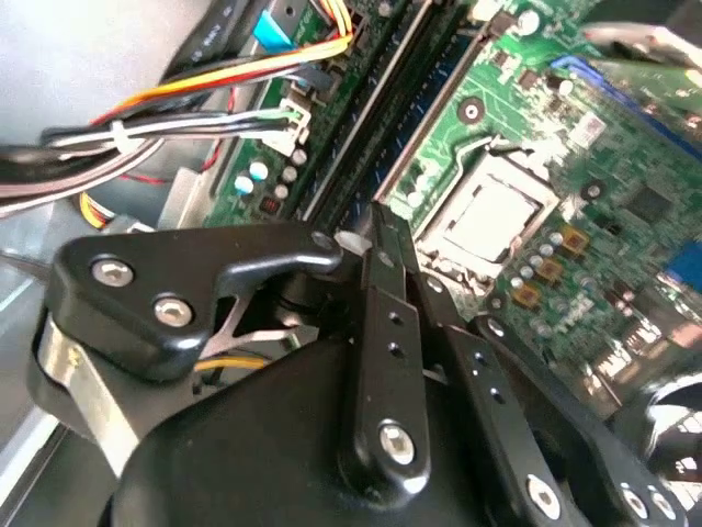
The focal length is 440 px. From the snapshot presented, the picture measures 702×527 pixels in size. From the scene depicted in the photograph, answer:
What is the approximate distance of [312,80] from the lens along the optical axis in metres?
0.14

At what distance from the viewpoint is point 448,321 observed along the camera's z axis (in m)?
0.12

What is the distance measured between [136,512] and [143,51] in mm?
192

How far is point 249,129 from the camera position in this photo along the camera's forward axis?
0.482ft

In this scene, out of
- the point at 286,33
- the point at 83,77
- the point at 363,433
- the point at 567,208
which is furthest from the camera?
the point at 567,208

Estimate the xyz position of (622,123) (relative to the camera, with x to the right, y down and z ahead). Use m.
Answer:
(0.122, -0.061, 0.193)

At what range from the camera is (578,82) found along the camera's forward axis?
0.18 metres

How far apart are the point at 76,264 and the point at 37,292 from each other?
10.1cm

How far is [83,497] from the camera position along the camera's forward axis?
0.20 metres

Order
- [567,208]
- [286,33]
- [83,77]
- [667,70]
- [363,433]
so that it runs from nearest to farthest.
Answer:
[363,433] < [667,70] < [286,33] < [83,77] < [567,208]

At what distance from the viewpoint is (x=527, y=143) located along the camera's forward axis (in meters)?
0.20

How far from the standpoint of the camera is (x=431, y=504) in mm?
66

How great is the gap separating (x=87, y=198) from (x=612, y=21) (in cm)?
19.5

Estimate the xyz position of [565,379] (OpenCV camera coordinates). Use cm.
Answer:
(13.3, 7.3, 26.5)

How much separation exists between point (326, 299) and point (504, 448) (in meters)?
0.06

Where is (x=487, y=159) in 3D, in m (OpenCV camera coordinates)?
(0.062, -0.045, 0.194)

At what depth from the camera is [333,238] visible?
0.406 ft

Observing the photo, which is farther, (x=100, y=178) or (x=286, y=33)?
(x=286, y=33)

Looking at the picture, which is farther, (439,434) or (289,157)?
(289,157)

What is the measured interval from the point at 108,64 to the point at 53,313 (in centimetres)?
15.9

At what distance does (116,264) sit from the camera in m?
0.08

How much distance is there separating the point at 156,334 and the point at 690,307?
272mm

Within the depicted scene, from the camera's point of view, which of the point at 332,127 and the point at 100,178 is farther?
the point at 332,127
